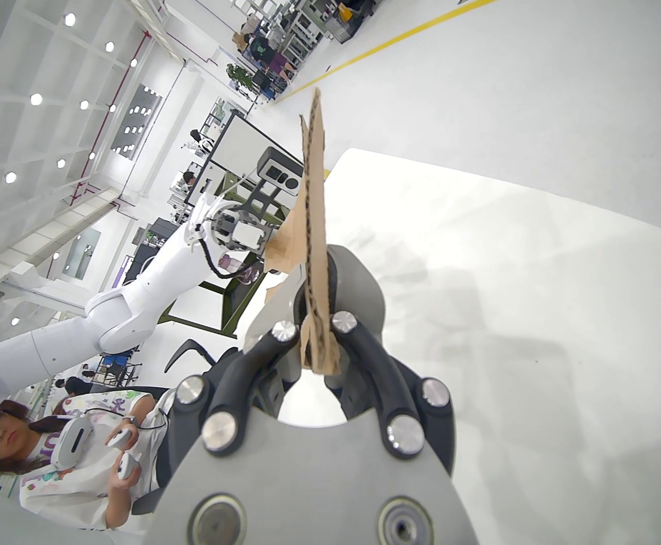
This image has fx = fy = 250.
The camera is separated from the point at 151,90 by 189in.
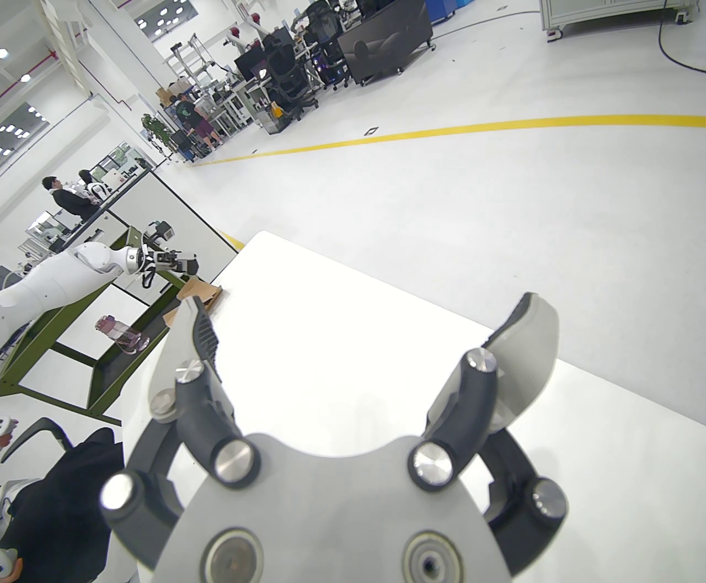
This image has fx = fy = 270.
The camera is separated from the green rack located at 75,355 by 42in.
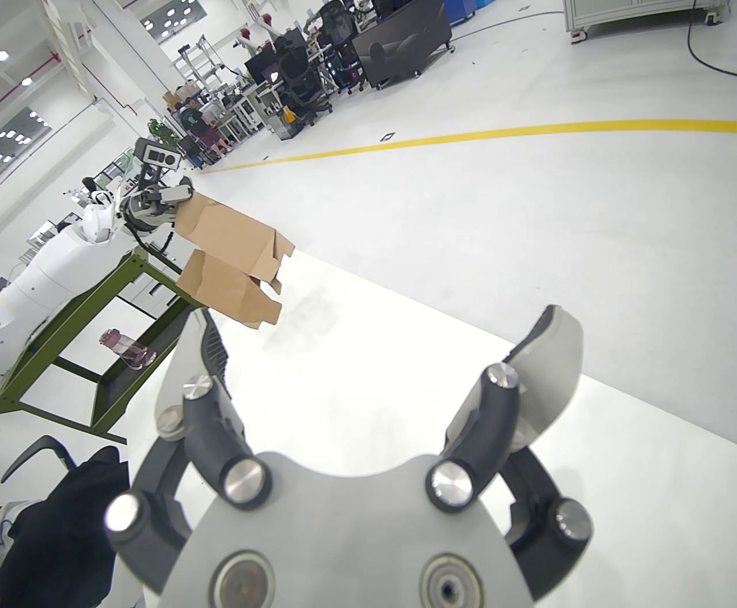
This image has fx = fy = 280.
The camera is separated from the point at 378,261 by 57in.
